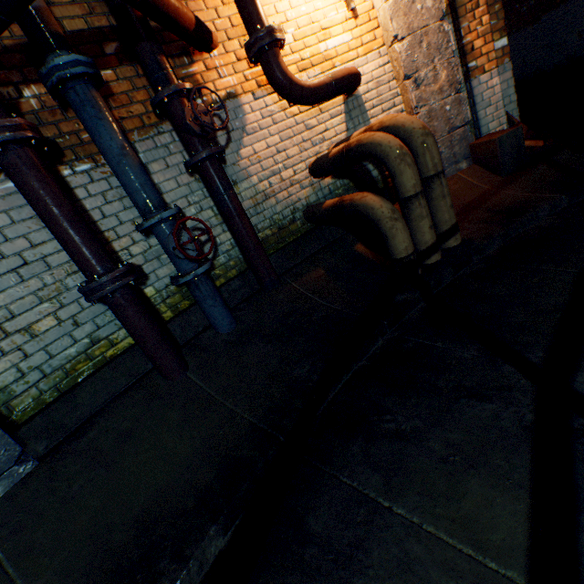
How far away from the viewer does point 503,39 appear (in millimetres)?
3604

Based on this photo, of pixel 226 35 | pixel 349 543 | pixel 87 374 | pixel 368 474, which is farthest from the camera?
pixel 226 35

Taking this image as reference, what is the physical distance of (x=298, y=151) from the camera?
3311mm

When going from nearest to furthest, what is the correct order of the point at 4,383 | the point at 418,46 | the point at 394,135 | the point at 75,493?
the point at 75,493, the point at 4,383, the point at 394,135, the point at 418,46

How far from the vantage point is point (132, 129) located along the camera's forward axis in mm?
2498

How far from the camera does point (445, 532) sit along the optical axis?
108 centimetres

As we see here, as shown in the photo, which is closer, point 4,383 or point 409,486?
point 409,486

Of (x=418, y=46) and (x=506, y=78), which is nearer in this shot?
(x=418, y=46)

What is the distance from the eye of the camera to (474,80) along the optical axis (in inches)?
141

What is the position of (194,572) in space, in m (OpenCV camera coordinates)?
(-0.43, 1.24, 1.29)

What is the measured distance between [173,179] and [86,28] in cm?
122

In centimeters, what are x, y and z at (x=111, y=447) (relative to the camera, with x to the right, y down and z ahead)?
(-121, 105, 196)

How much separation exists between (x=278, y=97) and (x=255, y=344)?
2614 millimetres

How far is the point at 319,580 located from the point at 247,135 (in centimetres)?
338

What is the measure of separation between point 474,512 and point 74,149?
10.7 ft

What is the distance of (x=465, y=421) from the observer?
1.40 metres

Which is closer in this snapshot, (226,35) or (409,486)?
(409,486)

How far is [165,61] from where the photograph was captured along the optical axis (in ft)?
7.59

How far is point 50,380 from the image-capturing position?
212cm

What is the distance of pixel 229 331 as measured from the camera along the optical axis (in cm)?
268

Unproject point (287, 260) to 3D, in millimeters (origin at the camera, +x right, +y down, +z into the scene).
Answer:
(-46, -355, 3297)

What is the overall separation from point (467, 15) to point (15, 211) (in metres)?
4.91

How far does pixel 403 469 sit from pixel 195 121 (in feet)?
8.96
